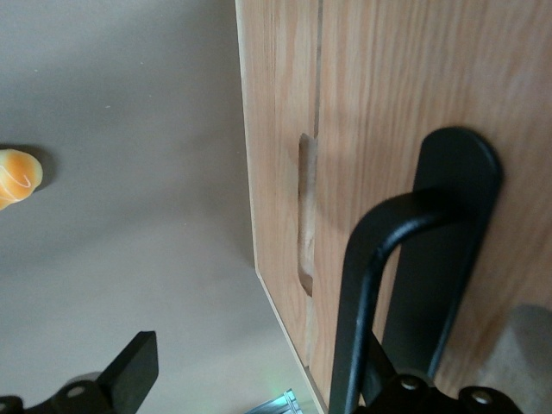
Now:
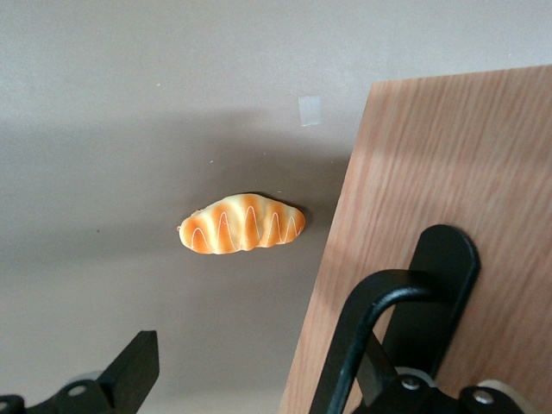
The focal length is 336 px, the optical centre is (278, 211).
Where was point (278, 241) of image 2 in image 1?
[5, 203]
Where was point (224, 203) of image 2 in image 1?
out of view
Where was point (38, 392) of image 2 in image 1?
out of view
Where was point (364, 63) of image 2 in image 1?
out of view
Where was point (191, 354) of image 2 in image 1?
[13, 339]
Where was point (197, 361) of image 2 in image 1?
[26, 342]
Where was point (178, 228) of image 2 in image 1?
out of view
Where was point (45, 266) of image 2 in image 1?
out of view
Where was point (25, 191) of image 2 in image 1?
out of view
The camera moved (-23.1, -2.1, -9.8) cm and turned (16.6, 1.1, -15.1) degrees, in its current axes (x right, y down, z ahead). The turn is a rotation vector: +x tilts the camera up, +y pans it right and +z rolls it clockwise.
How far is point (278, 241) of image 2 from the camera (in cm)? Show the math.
Match in image 1: (5, 203)
Lens distortion: small
Corrected for the turn = (5, 203) rotated by (-16.6, -1.1, 15.1) degrees = (-8, 227)
Parallax in x = -8 - 278 = -286 px
Pixels from centre = -8 - 278 = -286 px
Depth = (focal length * move right - pixels from centre * move ahead) / parallax = (336 * (-23.1) - (-286) * (-9.8)) / (-286) = (-7761.6 - 2802.8) / (-286) = -10564.4 / (-286) = 36.9 cm
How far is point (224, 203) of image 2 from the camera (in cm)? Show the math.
Match in image 1: out of view, so can't triangulate
Depth by eye ~ 35.2 cm
